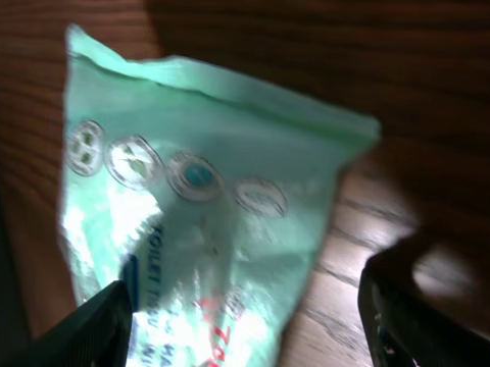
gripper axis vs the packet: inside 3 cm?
No.
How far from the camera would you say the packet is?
8.0 cm.
